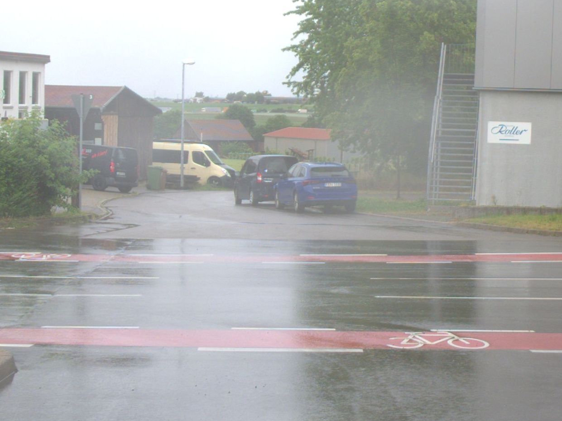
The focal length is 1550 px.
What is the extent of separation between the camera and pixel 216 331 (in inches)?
628

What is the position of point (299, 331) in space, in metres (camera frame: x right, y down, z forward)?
(0.19, 1.23, 15.94)

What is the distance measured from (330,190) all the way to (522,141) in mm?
5585

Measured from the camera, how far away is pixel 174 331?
15.8m

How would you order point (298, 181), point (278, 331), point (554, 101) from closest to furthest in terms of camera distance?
1. point (278, 331)
2. point (554, 101)
3. point (298, 181)

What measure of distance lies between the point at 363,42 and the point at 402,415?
214ft

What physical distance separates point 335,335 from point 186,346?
1693 millimetres

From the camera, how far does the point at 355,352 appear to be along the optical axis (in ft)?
47.0

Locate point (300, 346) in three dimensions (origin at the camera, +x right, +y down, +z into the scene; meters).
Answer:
(0.19, 1.29, 14.86)

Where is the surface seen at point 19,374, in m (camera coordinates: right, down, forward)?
(-2.03, 1.27, 11.98)

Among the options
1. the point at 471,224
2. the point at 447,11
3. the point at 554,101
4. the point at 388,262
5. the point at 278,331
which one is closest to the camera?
the point at 278,331

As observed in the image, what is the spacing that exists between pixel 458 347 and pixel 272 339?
1886mm

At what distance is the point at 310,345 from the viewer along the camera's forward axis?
48.7 ft

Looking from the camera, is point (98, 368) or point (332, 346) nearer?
point (98, 368)

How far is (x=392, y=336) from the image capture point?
15.6 metres

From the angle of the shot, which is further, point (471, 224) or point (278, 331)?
point (471, 224)

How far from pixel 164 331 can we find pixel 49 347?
170 cm

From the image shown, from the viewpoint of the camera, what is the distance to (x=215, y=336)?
15.7 m

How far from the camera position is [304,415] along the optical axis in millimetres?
10357

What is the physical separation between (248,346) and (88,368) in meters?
2.94

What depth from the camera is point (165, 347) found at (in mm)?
14768

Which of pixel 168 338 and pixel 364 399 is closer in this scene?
pixel 364 399

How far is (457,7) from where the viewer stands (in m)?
70.8
